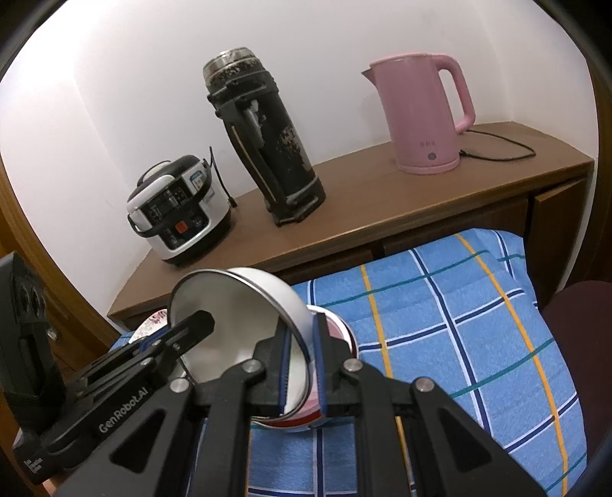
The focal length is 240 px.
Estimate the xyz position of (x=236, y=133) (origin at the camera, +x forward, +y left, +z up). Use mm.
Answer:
(304, 93, 192)

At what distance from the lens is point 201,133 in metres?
0.581

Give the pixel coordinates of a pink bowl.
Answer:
(336,332)

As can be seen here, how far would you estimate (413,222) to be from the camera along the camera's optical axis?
1.029ft

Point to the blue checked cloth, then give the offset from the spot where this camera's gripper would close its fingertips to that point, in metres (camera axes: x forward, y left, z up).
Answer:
(440, 336), offset (0.078, -0.150, -0.043)

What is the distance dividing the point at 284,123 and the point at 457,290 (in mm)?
355

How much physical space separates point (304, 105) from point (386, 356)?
62.4 cm

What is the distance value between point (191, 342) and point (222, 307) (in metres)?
0.035

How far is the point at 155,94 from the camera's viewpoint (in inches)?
18.98

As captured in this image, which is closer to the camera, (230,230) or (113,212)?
(230,230)

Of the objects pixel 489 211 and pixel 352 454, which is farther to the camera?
pixel 489 211

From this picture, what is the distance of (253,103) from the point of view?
298mm

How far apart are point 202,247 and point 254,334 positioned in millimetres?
363

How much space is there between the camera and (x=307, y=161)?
1.295ft

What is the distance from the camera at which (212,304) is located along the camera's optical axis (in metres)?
0.156

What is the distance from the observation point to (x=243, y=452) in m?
0.046

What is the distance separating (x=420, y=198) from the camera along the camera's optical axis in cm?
32.3

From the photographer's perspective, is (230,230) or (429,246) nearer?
(429,246)

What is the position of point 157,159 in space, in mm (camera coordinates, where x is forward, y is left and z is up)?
(620, 466, 338)
